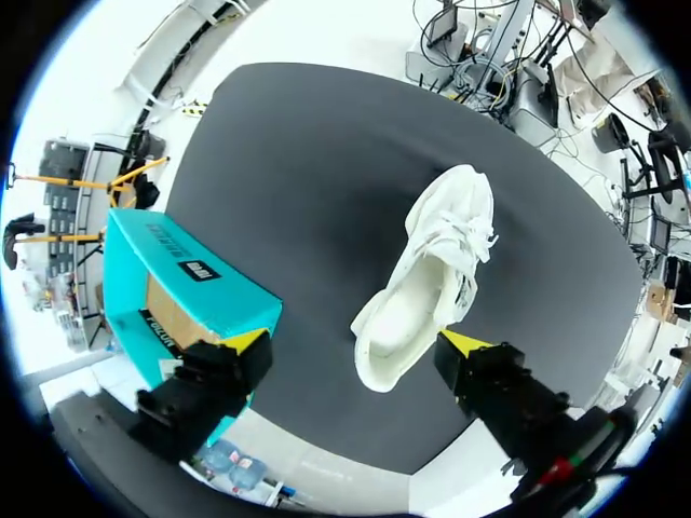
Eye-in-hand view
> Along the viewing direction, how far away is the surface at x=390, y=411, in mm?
It's 323 mm away.
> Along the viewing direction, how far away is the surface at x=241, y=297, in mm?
It's 290 mm away.
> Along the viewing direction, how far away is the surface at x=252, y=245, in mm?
It's 350 mm away.
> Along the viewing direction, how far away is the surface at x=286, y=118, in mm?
It's 327 mm away.
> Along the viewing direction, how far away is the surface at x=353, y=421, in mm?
It's 337 mm away.
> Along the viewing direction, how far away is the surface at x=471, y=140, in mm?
It's 276 mm away.
